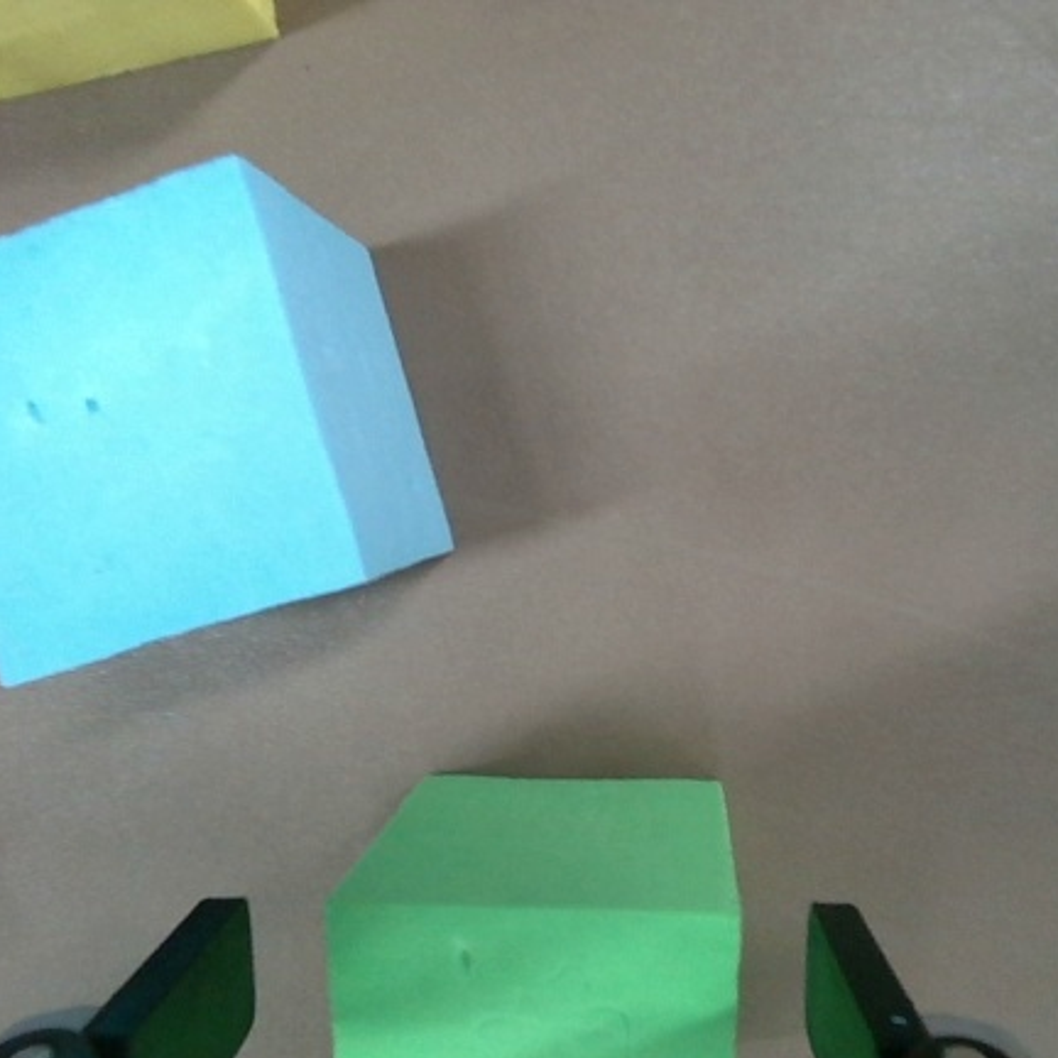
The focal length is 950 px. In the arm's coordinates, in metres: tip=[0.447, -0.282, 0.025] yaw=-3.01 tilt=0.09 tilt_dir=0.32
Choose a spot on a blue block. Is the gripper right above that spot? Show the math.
Blue block: pixel (153, 393)
Spot straight below the gripper: (528, 956)
Offset right in the picture: about -0.046 m
Offset up in the picture: about 0.095 m
Picture right, in the arm's axes = (cos(yaw), sin(yaw)) = (cos(-3.01), sin(-3.01)) = (-0.991, -0.131)
Picture up, in the arm's axes = (-sin(yaw), cos(yaw)) = (0.131, -0.991)
Move = offset right * picture right + offset up * picture up = -0.046 * (-0.991, -0.131) + 0.095 * (0.131, -0.991) = (0.058, -0.088) m
New position = tip + move = (0.447, -0.282) + (0.058, -0.088) = (0.505, -0.370) m
Distance to move = sqrt(0.058^2 + (-0.088)^2) = 0.105 m
Lined up (within 0.02 m)? 0.105 >= 0.02, so no
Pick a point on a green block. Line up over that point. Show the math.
Green block: pixel (535, 931)
Spot straight below the gripper: (528, 956)
Offset right in the picture: about 0.005 m
Offset up in the picture: about 0.016 m
Picture right, in the arm's axes = (cos(yaw), sin(yaw)) = (cos(-3.01), sin(-3.01)) = (-0.991, -0.131)
Picture up, in the arm's axes = (-sin(yaw), cos(yaw)) = (0.131, -0.991)
Move = offset right * picture right + offset up * picture up = 0.005 * (-0.991, -0.131) + 0.016 * (0.131, -0.991) = (-0.003, -0.017) m
New position = tip + move = (0.447, -0.282) + (-0.003, -0.017) = (0.444, -0.299) m
Distance to move = sqrt((-0.003)^2 + (-0.017)^2) = 0.017 m
Already lined up (within 0.02 m)? 0.017 < 0.02, so yes
